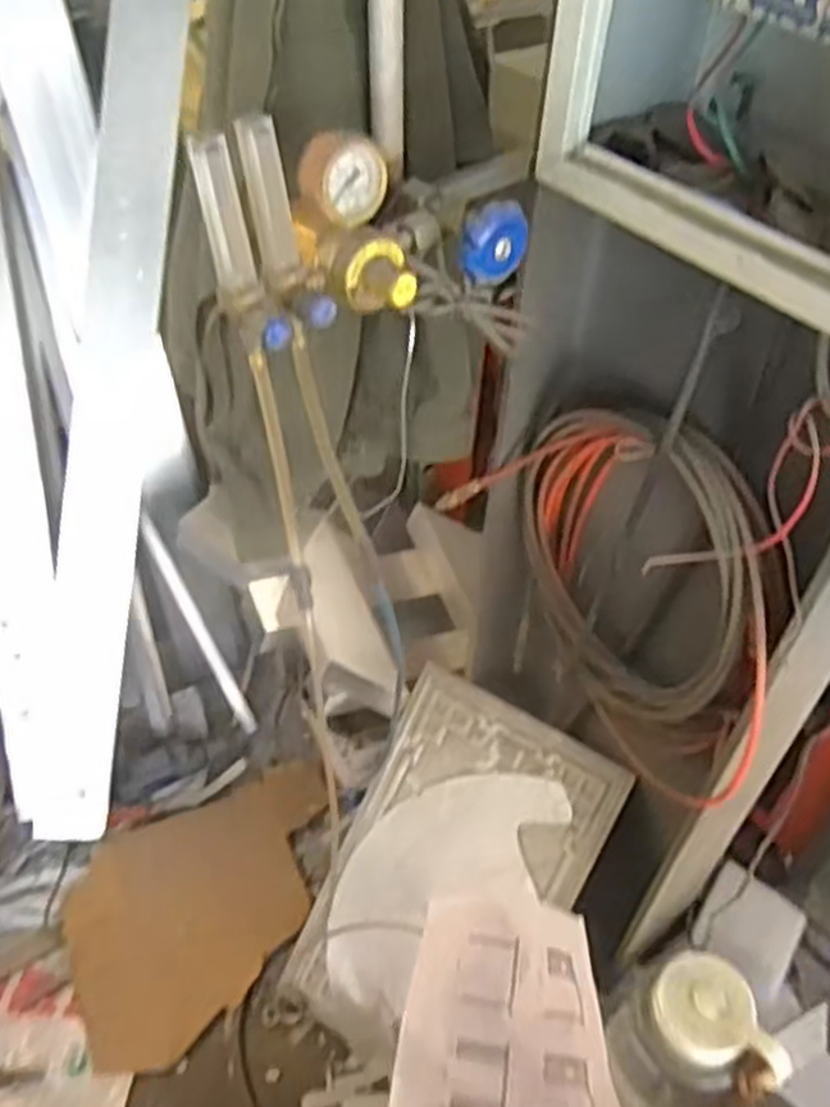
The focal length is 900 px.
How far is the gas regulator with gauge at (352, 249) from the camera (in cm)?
62.2
